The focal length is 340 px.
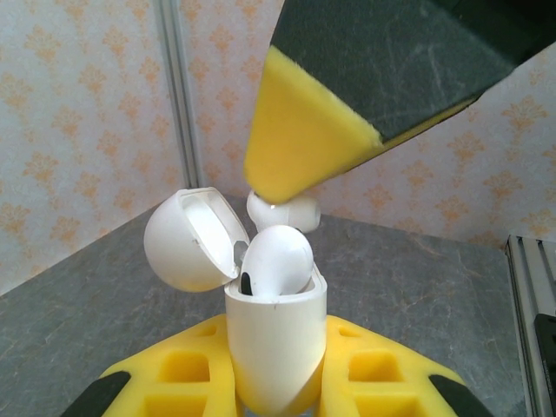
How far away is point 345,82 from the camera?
0.076 meters

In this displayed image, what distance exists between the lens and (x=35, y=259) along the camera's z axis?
0.597 m

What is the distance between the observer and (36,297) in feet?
1.723

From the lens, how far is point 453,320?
17.87 inches

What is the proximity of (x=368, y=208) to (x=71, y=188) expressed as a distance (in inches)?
23.30

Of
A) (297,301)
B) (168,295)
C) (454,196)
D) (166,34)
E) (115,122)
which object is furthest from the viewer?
(166,34)

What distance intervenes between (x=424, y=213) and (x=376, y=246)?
14.8cm

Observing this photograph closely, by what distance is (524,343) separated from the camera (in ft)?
1.373

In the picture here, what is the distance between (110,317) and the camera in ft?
1.578

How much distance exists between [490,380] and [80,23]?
0.808 m

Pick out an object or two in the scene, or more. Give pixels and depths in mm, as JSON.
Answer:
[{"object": "held earbud", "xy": [282, 208], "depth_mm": 101}, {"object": "upright charging case", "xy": [276, 347], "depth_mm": 62}]

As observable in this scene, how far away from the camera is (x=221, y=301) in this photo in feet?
1.644

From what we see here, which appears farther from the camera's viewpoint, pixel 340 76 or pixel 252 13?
pixel 252 13

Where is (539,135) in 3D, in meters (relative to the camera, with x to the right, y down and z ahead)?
(0.427, -0.118, 0.543)

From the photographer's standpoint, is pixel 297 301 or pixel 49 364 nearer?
pixel 297 301

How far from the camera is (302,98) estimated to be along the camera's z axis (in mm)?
78

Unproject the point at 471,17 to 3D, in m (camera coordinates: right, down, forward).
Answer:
(0.043, -0.042, 0.073)

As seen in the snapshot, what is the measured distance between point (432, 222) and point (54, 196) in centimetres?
71.8
